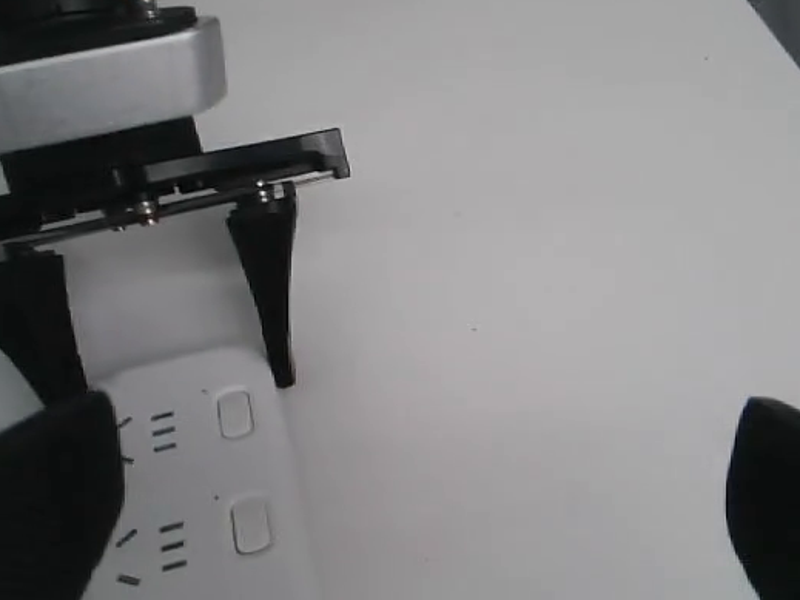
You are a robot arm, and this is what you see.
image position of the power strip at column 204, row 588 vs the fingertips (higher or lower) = lower
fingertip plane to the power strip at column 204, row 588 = 9.6 centimetres
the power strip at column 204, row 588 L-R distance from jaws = 6.9 centimetres left
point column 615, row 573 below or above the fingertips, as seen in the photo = below
